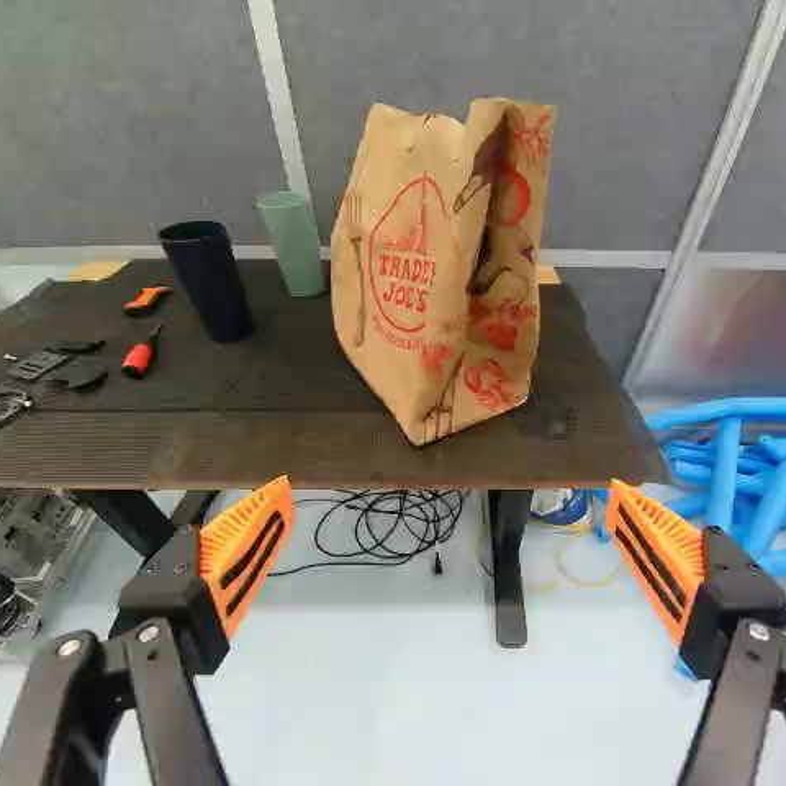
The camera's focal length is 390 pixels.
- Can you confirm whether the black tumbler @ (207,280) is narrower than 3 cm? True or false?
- False.
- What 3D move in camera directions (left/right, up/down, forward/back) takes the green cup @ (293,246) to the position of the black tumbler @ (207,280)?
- Left by 7.6 cm, down by 10.2 cm and back by 12.4 cm.
